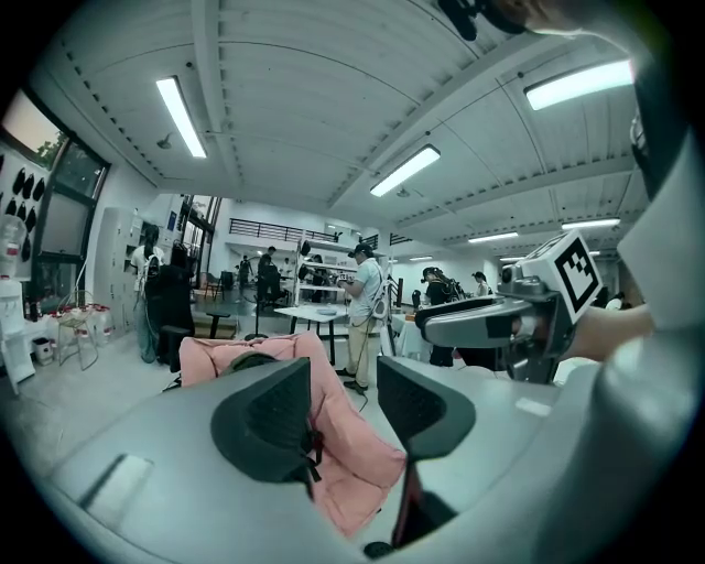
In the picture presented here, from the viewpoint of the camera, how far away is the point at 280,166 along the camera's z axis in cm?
234.7

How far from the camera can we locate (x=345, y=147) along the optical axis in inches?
74.97

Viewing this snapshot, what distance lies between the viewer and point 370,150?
1925 millimetres

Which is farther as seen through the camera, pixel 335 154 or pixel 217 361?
pixel 335 154

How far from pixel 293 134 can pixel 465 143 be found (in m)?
2.15

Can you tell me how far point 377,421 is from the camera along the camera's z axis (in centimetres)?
117.4

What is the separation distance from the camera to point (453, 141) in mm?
1483

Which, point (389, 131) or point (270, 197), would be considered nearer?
point (389, 131)

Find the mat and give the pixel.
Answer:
(353,468)

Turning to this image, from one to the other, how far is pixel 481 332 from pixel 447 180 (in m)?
3.11

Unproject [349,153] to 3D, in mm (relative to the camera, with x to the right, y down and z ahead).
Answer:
(9, -1735, 2027)

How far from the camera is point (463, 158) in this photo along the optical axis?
1.70m

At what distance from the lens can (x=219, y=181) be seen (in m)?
2.56

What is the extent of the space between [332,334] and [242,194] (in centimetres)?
323.3

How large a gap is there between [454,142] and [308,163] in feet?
6.82

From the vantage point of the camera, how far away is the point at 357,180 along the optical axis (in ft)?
7.96

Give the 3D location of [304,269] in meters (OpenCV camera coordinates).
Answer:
(-0.782, -0.127, 2.849)

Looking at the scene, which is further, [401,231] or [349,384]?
[401,231]
